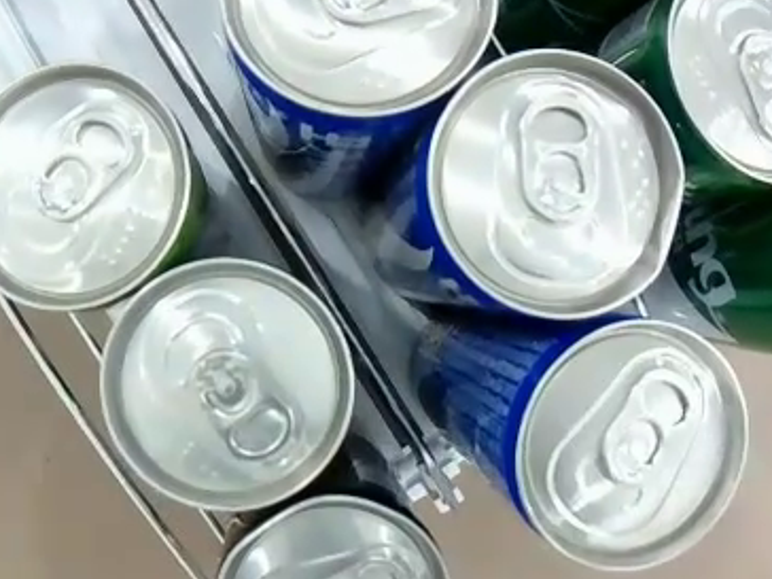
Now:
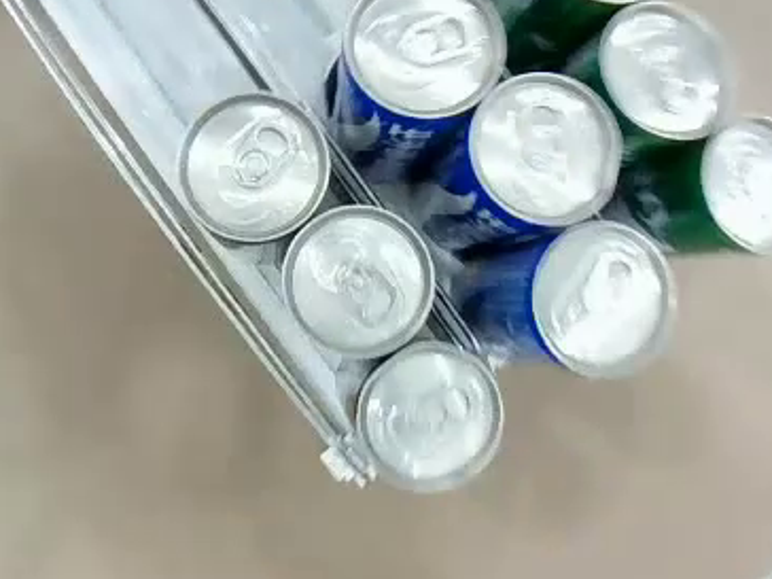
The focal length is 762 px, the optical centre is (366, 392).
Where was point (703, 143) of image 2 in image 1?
out of view
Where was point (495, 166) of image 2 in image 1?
[470, 205]
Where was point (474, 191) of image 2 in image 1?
[432, 247]
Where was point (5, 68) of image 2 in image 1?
out of view
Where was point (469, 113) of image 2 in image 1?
[434, 109]
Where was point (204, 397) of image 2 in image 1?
[70, 479]
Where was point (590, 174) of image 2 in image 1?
[632, 228]
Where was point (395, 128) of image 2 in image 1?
[306, 130]
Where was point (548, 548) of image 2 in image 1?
out of view
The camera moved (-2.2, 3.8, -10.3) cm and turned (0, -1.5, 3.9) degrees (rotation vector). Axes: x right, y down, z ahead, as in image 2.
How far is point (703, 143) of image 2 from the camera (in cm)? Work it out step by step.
Same point in image 1: out of view, so can't triangulate
Depth ~ 24.9 cm
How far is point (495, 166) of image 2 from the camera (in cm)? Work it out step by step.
Same point in image 1: (470, 205)
Lens distortion: too large to triangulate
Depth ~ 24.0 cm
